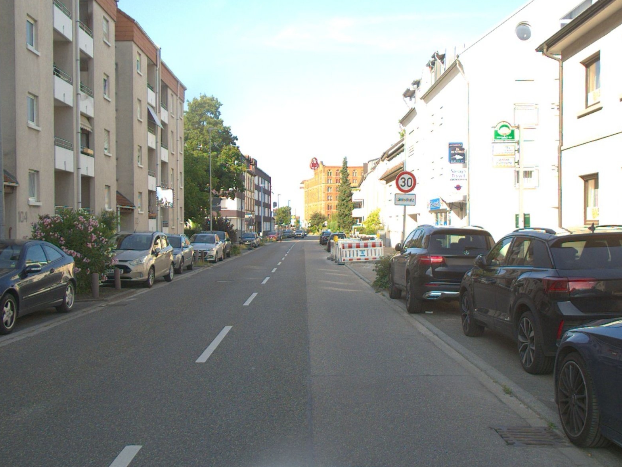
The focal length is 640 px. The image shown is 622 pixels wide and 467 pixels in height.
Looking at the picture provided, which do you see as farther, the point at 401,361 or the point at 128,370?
the point at 401,361

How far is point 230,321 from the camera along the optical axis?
1100 cm

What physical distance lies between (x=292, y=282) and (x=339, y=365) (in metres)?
12.0

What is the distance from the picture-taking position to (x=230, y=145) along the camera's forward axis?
76.3 meters

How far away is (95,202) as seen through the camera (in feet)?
103

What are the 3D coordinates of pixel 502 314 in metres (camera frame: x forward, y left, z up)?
(8.09, -2.41, -0.97)

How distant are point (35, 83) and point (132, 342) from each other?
61.6 feet

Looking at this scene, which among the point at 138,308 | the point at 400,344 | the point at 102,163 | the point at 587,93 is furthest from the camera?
the point at 102,163

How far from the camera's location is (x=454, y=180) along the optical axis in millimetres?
30218

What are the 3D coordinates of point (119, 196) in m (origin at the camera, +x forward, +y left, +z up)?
(37.61, 11.23, 2.08)

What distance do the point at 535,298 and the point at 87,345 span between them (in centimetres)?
602

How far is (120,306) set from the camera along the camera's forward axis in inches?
541

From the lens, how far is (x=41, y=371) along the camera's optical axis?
7361mm

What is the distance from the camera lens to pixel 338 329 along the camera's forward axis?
10072mm

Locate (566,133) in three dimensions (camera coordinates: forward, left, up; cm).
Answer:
(1993, -798, 296)

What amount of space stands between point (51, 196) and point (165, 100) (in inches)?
939

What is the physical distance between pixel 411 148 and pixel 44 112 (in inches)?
1085

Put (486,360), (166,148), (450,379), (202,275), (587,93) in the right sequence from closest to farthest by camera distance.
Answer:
(450,379), (486,360), (587,93), (202,275), (166,148)

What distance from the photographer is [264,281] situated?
19579 millimetres

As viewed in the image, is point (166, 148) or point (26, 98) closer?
point (26, 98)

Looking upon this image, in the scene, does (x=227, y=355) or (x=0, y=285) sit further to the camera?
(x=0, y=285)

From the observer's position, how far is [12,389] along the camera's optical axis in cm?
650

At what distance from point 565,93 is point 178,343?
15576 millimetres
